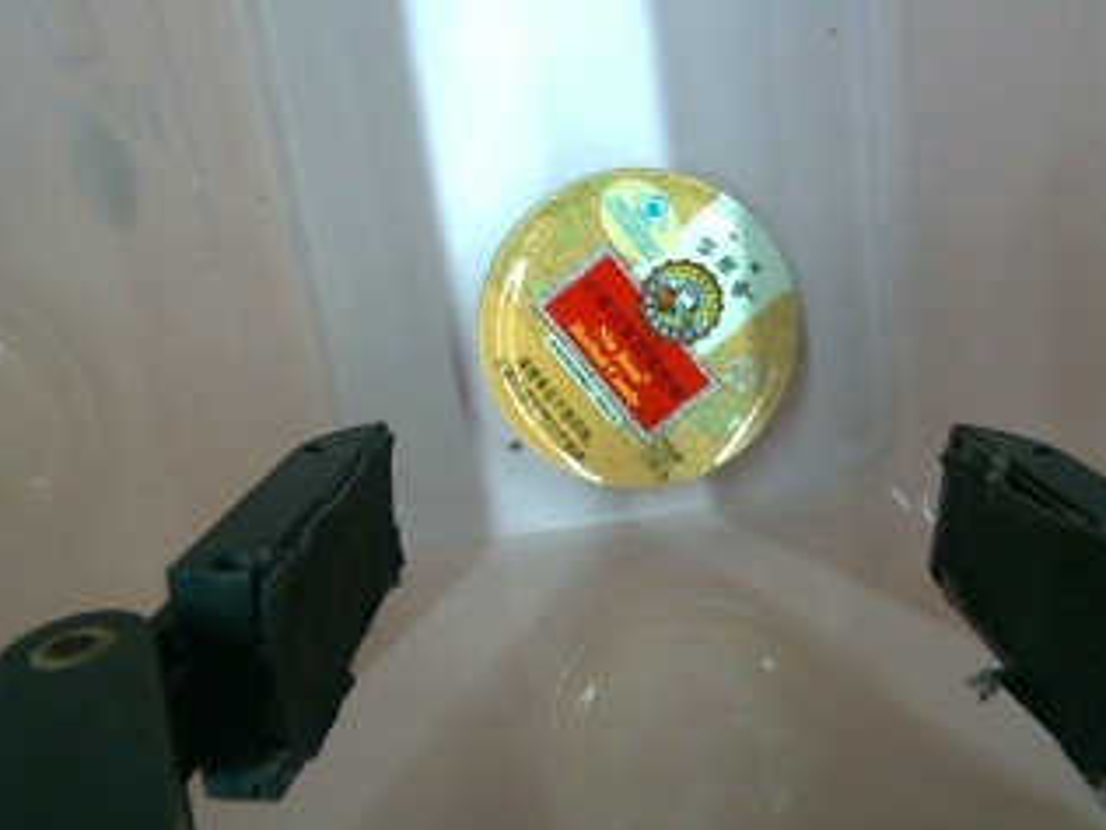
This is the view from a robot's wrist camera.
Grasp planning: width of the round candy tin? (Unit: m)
approx. 0.068 metres
